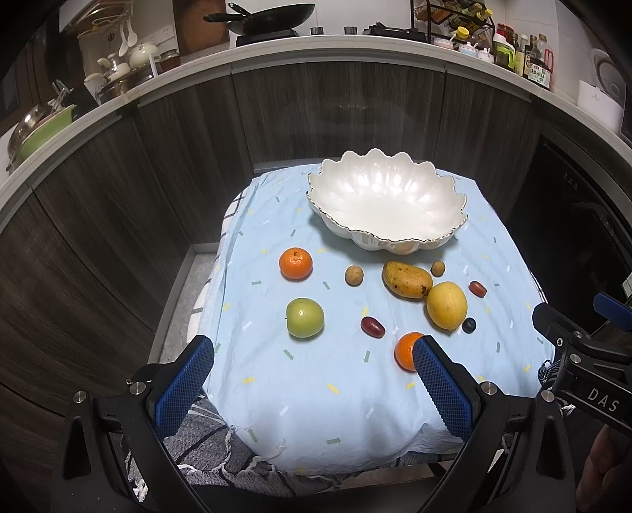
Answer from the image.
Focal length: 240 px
Input: What's the depth of the surface at (367,157) in this frame?
(A) 0.840 metres (B) 1.498 metres (C) 2.673 metres (D) 0.471 metres
Output: D
Input: I want to know how far the small dark red oval fruit seen at (372,326) is from the camera.
(A) 0.161 metres (B) 0.092 metres (C) 0.281 metres (D) 0.053 metres
Output: C
Input: Determine the distance from the pale blue patterned cloth seen at (316,395) to the round green apple seen at (305,318).
(A) 0.062 metres (B) 0.090 metres
Output: B
Input: What's the z-distance of the round green apple seen at (305,318) from the camera?
(A) 0.526 metres (B) 0.268 metres (C) 0.137 metres (D) 1.030 metres
Output: B
Input: Is the pale blue patterned cloth seen at (316,395) in front of the surface at (401,322), as seen from the camera?
(A) Yes (B) No
Output: A
Input: Report the depth value at the surface at (282,324).
(A) 0.306 metres (B) 0.177 metres
Output: A
Input: Depth to the round orange tangerine seen at (295,263), please.
(A) 0.188 metres (B) 0.106 metres (C) 0.331 metres
Output: C
Input: Guess how far the surface at (179,386) is from the lens.
(A) 0.152 metres (B) 0.032 metres (C) 0.015 metres (D) 0.070 metres
Output: D
